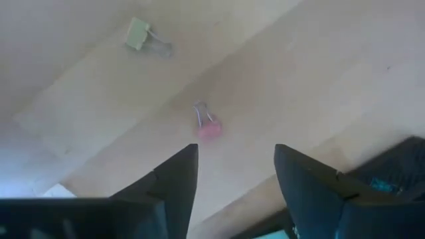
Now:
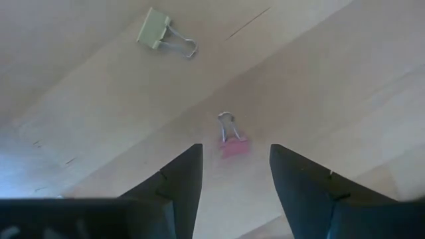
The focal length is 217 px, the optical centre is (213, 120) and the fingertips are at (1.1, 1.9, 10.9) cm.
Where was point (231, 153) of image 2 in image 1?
[207, 135]
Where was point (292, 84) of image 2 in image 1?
[253, 74]
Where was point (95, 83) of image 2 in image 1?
[88, 80]
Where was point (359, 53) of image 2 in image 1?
[306, 45]
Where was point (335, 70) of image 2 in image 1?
[287, 61]
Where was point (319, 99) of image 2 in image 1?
[276, 85]
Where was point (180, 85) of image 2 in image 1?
[161, 79]
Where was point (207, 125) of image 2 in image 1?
[185, 113]
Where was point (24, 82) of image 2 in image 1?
[24, 81]
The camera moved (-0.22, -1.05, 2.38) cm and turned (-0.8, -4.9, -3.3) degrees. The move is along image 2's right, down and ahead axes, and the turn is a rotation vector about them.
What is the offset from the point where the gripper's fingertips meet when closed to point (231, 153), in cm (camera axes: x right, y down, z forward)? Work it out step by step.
Match in image 1: (207, 135)
Lens distortion: small
Without the rotation = (207, 135) rotated by (0.8, 4.9, 3.3) degrees = (225, 132)
Parallax in y = 132 - 153 = -21 px
Pixels from centre = 132 - 120 = 12 px
Depth = (focal length * move down - pixels from centre * move ahead) / parallax = (217 * (-1.05) - 12 * 2.38) / (-21) = (-227.85 - 28.56) / (-21) = -256.41 / (-21) = 12.2 cm
Right of the camera = (x - centre x) * depth / focal length = (231 - 213) * 12.2 / 217 = 1.0 cm
Down from the camera = (y - centre y) * depth / focal length = (153 - 120) * 12.2 / 217 = 1.9 cm
From the fingertips = (right, down, depth) - fingertips = (1.0, 1.9, 12.2) - (1.1, 1.9, 10.9) = (-0.1, 0.0, 1.3) cm
Between the fingers? maybe
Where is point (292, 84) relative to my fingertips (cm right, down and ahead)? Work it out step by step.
Match in image 1: (253, 74)
Lens distortion: small
Without the rotation = (253, 74) rotated by (0.8, 4.9, 3.3) degrees = (275, 73)
Parallax in x = 275 - 292 = -17 px
Pixels from centre = 275 - 213 = 62 px
Depth = (focal length * move right - pixels from centre * move ahead) / parallax = (217 * (-0.22) - 62 * 2.38) / (-17) = (-47.74 - 147.56) / (-17) = -195.3 / (-17) = 11.5 cm
Right of the camera = (x - centre x) * depth / focal length = (292 - 213) * 11.5 / 217 = 4.2 cm
Down from the camera = (y - centre y) * depth / focal length = (84 - 120) * 11.5 / 217 = -1.9 cm
From the fingertips = (right, down, depth) - fingertips = (4.2, -1.9, 11.5) - (1.1, 1.9, 10.9) = (3.1, -3.8, 0.6) cm
Between the fingers? no
